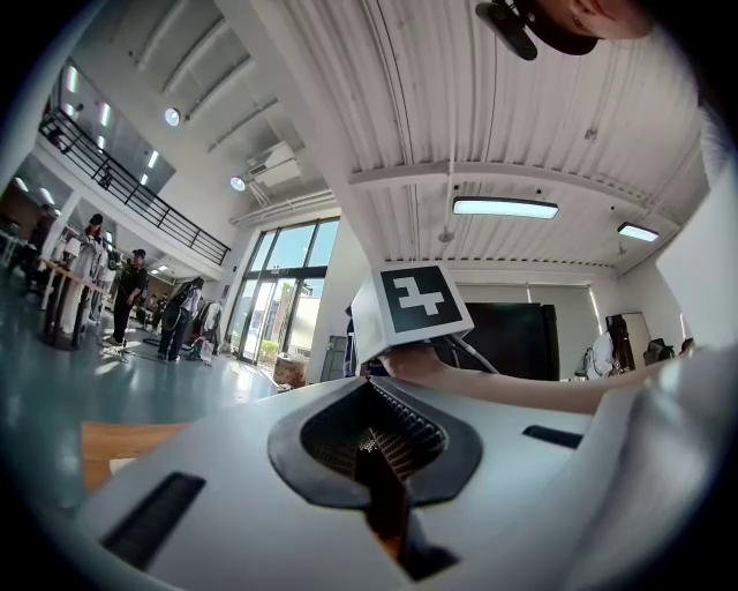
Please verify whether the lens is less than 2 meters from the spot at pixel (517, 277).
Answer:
no
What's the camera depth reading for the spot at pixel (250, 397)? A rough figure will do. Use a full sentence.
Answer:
From the viewpoint of this photo, the spot at pixel (250, 397) is 2.4 meters away.
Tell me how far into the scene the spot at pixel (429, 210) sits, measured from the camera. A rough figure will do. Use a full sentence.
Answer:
In this image, the depth of the spot at pixel (429, 210) is roughly 2.1 meters.
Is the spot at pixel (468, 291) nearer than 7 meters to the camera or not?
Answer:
yes
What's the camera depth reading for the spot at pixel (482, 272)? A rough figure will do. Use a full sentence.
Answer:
Measured from the camera, the spot at pixel (482, 272) is 3.1 meters away.
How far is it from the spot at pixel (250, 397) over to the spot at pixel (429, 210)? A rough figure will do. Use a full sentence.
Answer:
Measured in 3D, the distance from the spot at pixel (250, 397) to the spot at pixel (429, 210) is 4.0 meters.
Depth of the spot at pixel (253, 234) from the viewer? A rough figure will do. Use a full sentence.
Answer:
The range from the camera to the spot at pixel (253, 234) is 5.6 meters.
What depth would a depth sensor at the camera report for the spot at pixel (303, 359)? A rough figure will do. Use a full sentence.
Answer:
The estimated depth of the spot at pixel (303, 359) from the camera is 3.4 meters.
